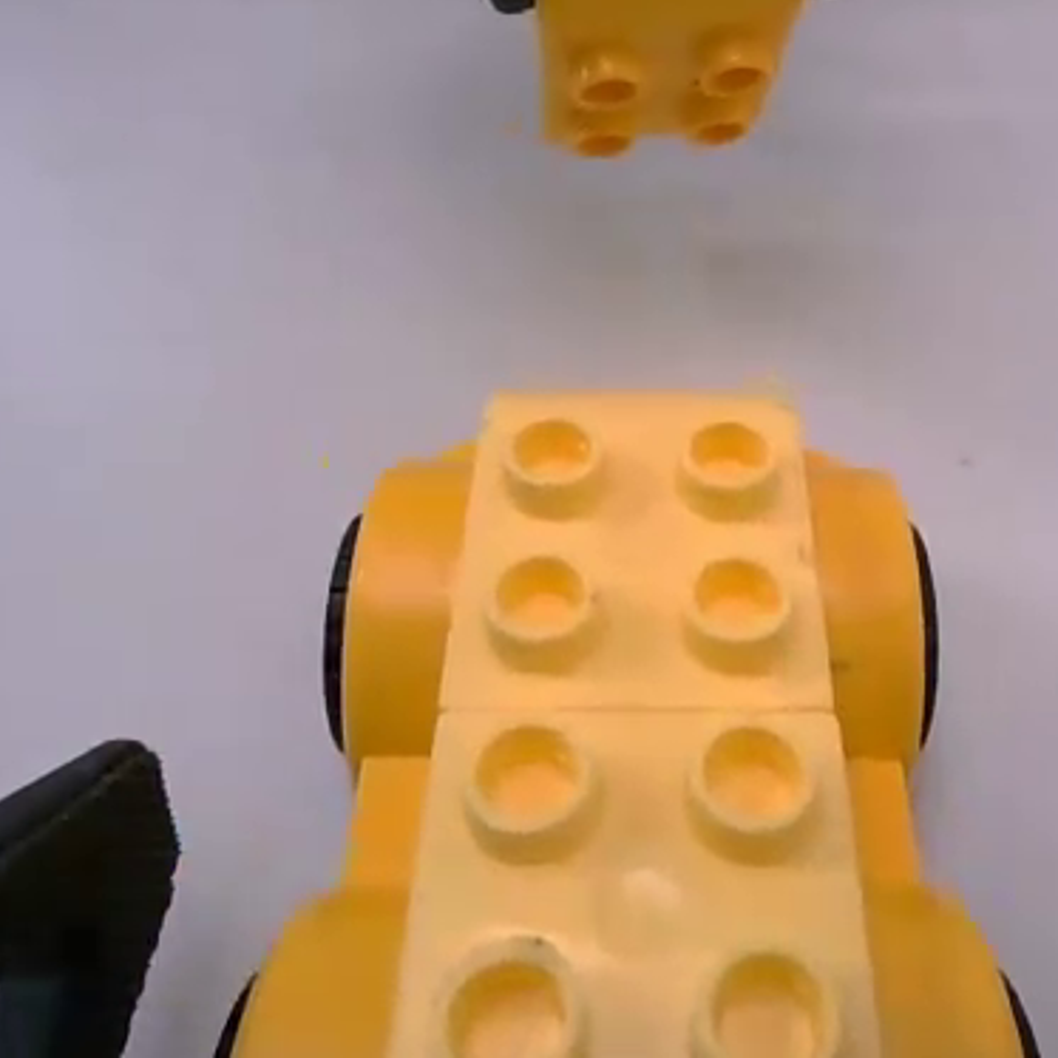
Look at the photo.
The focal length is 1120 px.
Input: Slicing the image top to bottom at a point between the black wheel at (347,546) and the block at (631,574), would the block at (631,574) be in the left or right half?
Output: Right.
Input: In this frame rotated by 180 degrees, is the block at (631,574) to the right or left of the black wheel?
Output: Left.
